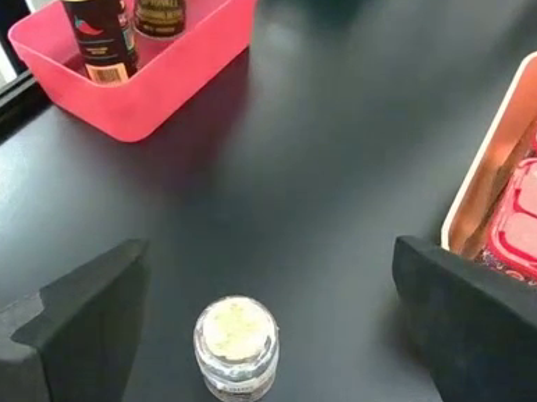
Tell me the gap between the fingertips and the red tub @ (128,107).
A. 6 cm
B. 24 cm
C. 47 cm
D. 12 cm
B.
